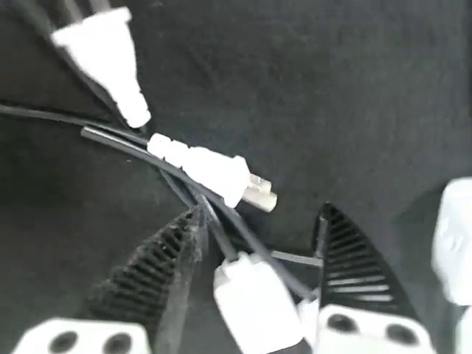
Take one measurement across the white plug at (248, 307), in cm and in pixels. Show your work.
True size ≈ 3.5 cm
Edges: (223, 320), (288, 289)
Size in pixels = sqrt((288 - 223)^2 + (320 - 289)^2) = 72 px
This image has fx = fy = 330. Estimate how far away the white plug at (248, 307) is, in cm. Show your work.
Depth = focal length * true size / size in pixels = 330 * 3.5 / 72 = 16.0 cm
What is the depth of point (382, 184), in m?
0.16
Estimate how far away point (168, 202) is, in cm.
15.4
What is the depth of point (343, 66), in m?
0.14
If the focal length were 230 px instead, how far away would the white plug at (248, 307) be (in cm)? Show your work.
Depth = focal length * true size / size in pixels = 230 * 3.5 / 72 = 11.2 cm
